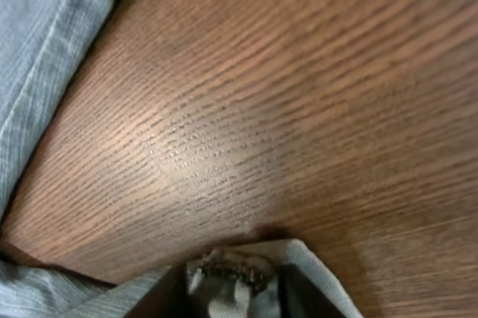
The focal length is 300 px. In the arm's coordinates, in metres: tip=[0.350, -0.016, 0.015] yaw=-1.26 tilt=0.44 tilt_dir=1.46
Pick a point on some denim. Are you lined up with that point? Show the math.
Denim: pixel (19, 41)
Going straight down, the gripper lands at: (239, 276)
Gap right in the picture ≈ -0.128 m
Gap up in the picture ≈ 0.080 m
Picture right, in the arm's axes = (cos(yaw), sin(yaw)) = (cos(-1.26), sin(-1.26)) = (0.306, -0.952)
Picture up, in the arm's axes = (-sin(yaw), cos(yaw)) = (0.952, 0.306)
Move = gap right · picture right + gap up · picture up = -0.128 · (0.306, -0.952) + 0.080 · (0.952, 0.306) = (0.037, 0.146) m
New position = tip + move = (0.350, -0.016) + (0.037, 0.146) = (0.387, 0.130) m
Length of the move = √(0.037² + 0.146²) = 0.151 m
Lined up (within 0.02 m)? 0.151 ≥ 0.02, so no
